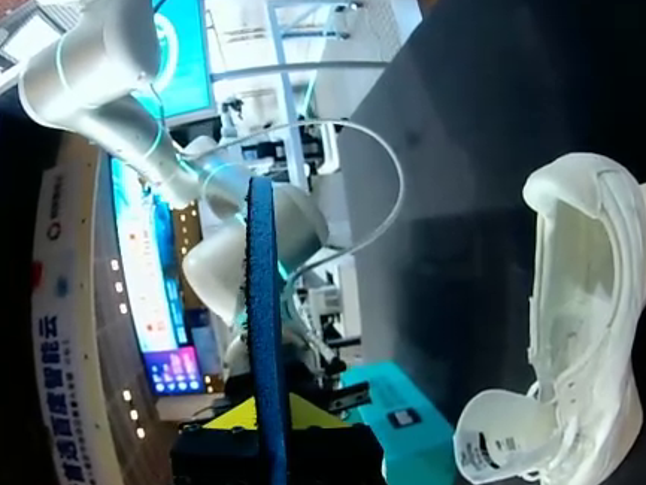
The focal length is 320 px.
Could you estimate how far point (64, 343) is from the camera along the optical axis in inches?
137.55

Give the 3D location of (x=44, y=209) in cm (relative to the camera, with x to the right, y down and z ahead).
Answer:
(-454.8, -70.3, 370.4)

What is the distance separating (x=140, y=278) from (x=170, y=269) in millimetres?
669

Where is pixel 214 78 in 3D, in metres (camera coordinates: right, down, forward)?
(-0.500, -0.824, 1.340)

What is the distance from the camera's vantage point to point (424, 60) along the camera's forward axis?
0.411m

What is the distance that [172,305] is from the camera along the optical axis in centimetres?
570.3

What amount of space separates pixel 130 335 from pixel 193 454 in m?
6.951

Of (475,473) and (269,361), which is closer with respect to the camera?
(269,361)

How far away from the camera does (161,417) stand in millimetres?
5616

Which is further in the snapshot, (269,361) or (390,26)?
(390,26)

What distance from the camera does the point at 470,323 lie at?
0.412 m

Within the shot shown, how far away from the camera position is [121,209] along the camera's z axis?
531.6 centimetres

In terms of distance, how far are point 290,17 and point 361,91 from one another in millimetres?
1009

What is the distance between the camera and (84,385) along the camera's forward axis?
347.8cm

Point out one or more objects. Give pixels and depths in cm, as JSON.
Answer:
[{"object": "insole", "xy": [263, 342], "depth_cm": 7.6}]

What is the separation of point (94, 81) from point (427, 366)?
2.277 ft

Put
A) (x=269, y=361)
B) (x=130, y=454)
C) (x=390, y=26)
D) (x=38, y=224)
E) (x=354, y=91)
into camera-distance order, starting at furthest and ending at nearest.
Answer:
1. (x=130, y=454)
2. (x=38, y=224)
3. (x=354, y=91)
4. (x=390, y=26)
5. (x=269, y=361)

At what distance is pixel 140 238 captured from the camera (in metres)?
5.465
